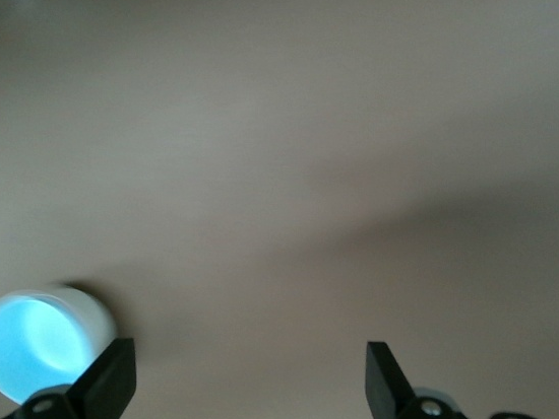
What distance separates the white-sided bowl at <96, 317> from the camera? Tell me briefly. It's about 17 in away.
How far away from the viewer does pixel <92, 385> sit? Tell me briefly. Its depth is about 5 in.
Pixel <491, 227>: less than 27 in from camera? Yes.
